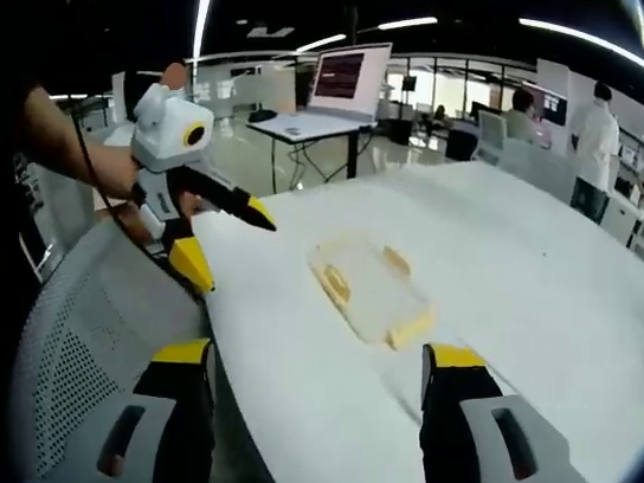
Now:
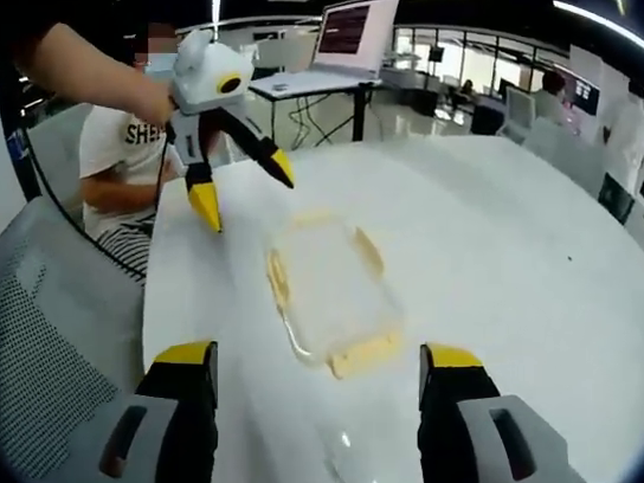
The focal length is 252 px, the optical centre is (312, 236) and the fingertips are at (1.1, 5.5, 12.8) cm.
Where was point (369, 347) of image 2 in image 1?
[412, 328]
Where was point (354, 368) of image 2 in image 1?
[404, 343]
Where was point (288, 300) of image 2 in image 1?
[348, 299]
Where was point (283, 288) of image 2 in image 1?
[343, 291]
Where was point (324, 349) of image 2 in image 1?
[378, 332]
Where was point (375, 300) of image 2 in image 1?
[407, 295]
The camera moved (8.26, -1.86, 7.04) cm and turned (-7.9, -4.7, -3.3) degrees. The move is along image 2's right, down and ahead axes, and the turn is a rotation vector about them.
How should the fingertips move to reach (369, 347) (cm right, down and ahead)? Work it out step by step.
Match in image 1: (412, 328)
Lens distortion: too large to triangulate
Depth by eye ~ 19.6 cm
Right of the camera ~ 4.9 cm
Down from the camera ~ 9.5 cm
Offset = (right, down, depth) - fingertips = (4.9, 9.5, 19.6) - (1.1, 5.5, 12.8) = (3.8, 4.0, 6.8) cm
Between the fingers? no
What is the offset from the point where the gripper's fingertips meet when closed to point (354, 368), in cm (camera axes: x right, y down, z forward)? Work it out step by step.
Match in image 1: (404, 343)
Lens distortion: too large to triangulate
Depth by eye ~ 18.3 cm
Right of the camera ~ 3.5 cm
Down from the camera ~ 10.8 cm
Offset = (right, down, depth) - fingertips = (3.5, 10.8, 18.3) - (1.1, 5.5, 12.8) = (2.4, 5.3, 5.5) cm
Between the fingers? no
